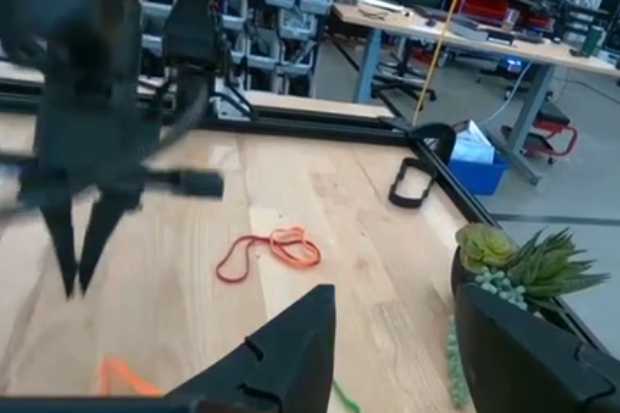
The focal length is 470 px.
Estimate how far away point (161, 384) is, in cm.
34.0
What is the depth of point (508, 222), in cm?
240.3
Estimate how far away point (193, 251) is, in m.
0.471
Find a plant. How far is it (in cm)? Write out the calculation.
Pixel: (485, 246)
Endpoints: (461, 252), (510, 239)
Size in pixels = √((510 - 461)² + (252 - 239)²) = 51 px
Physical size ≈ 5.2 cm
Depth = focal length × physical size / size in pixels = 470 × 5.2 / 51 = 47.9 cm
